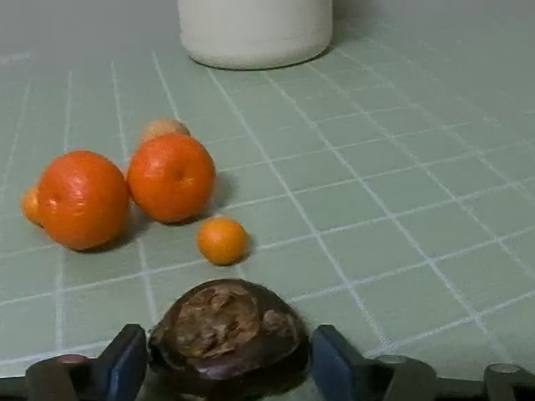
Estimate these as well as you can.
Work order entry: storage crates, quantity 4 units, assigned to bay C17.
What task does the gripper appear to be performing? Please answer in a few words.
Grasping a dark, round object
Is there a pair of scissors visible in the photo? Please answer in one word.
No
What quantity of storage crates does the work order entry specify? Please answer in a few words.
4 units
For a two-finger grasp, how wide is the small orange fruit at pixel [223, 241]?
That'd be about 22 mm.
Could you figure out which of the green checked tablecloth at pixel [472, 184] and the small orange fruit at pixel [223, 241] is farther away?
I'd go with the green checked tablecloth.
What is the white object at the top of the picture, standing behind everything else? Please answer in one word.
Container
